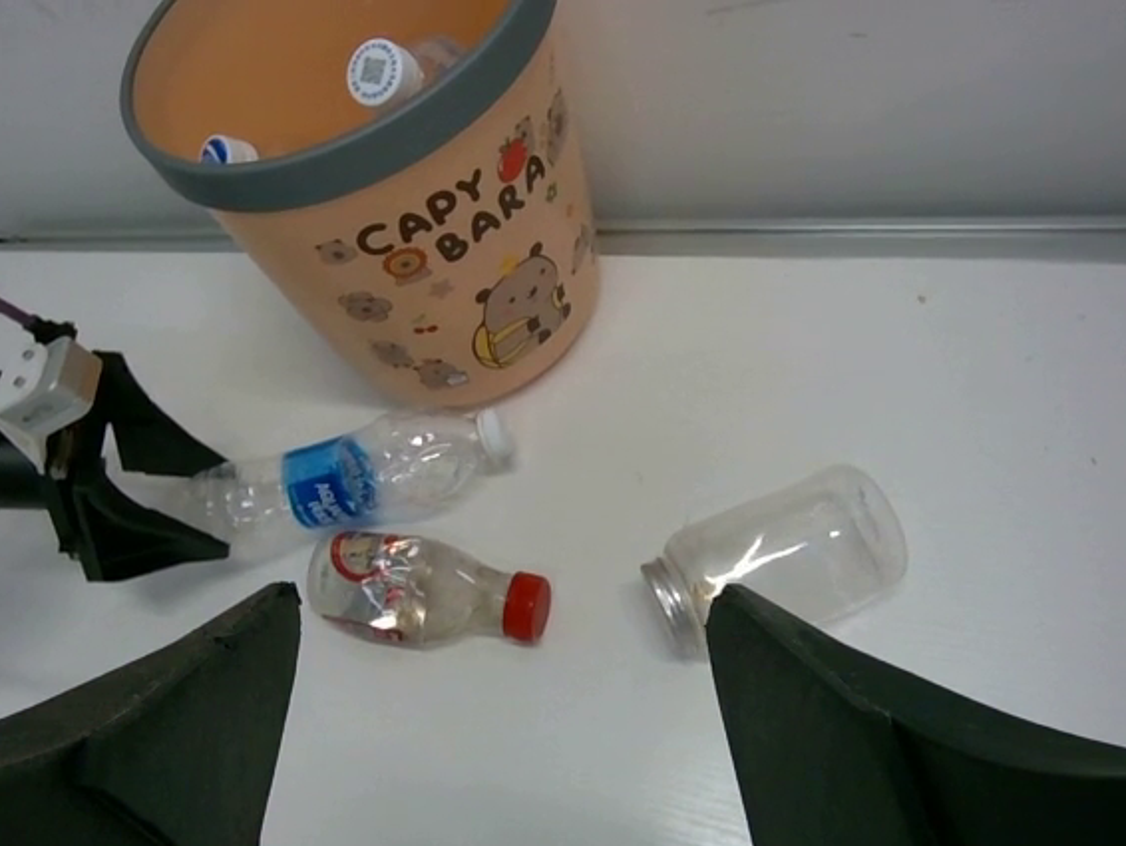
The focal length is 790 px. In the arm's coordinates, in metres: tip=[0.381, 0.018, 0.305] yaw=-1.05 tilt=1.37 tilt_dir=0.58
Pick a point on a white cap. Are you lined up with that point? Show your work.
White cap: at (386, 74)
Where the gripper would land, going straight down: (680, 806)
Error right in the image ≈ -0.071 m
Error up in the image ≈ 0.271 m
Image right, in the arm's axes = (cos(yaw), sin(yaw)) = (cos(-1.05), sin(-1.05)) = (0.498, -0.867)
Image up, in the arm's axes = (-sin(yaw), cos(yaw)) = (0.867, 0.498)
Move = error right × image right + error up × image up = -0.071 × (0.498, -0.867) + 0.271 × (0.867, 0.498) = (0.200, 0.197) m
Target = tip + move = (0.381, 0.018) + (0.200, 0.197) = (0.581, 0.215) m
Distance to move = √(0.200² + 0.197²) = 0.281 m
Lined up (within 0.02 m)? 0.281 ≥ 0.02, so no
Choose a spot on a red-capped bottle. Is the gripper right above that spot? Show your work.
Red-capped bottle: at (394, 588)
Where the gripper would land, going straight down: (680, 806)
Error right in the image ≈ -0.157 m
Error up in the image ≈ 0.128 m
Image right, in the arm's axes = (cos(yaw), sin(yaw)) = (cos(-1.05), sin(-1.05)) = (0.498, -0.867)
Image up, in the arm's axes = (-sin(yaw), cos(yaw)) = (0.867, 0.498)
Move = error right × image right + error up × image up = -0.157 × (0.498, -0.867) + 0.128 × (0.867, 0.498) = (0.033, 0.200) m
Target = tip + move = (0.381, 0.018) + (0.033, 0.200) = (0.414, 0.218) m
Distance to move = √(0.033² + 0.200²) = 0.203 m
Lined up (within 0.02 m)? 0.203 ≥ 0.02, so no
